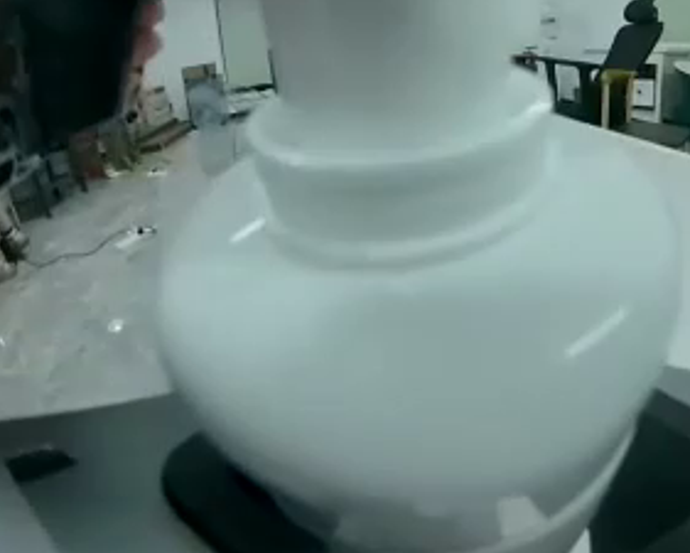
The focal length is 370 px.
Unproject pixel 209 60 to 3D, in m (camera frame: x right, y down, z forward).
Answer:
(-2.546, -3.518, 5.854)

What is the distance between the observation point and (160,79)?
19.680 feet

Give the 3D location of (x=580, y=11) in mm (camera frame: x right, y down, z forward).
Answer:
(2464, -2856, 2774)

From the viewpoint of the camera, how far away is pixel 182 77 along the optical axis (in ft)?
19.309

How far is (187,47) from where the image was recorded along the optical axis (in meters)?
5.716

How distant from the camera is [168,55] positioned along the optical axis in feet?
18.911

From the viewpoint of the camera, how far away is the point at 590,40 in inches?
110.51

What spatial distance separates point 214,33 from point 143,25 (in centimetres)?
707.2

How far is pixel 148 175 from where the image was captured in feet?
11.933

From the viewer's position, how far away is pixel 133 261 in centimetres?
201.6

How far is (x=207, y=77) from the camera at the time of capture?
19.325ft

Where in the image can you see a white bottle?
(416, 165)
